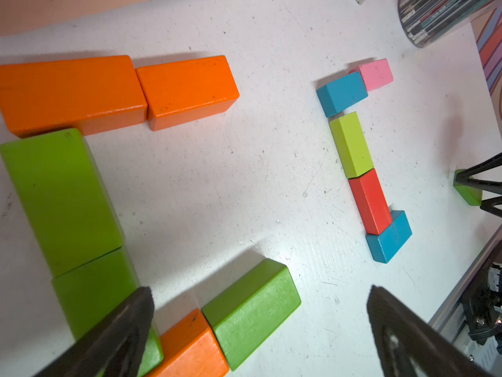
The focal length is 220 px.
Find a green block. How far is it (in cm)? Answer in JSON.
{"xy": [247, 312], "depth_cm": 13.8}
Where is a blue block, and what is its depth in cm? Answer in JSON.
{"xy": [342, 92], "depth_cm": 22.7}
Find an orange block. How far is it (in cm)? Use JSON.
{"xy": [85, 94], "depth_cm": 11.1}
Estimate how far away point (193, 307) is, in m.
0.15
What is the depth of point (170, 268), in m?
0.15
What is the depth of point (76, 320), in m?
0.10
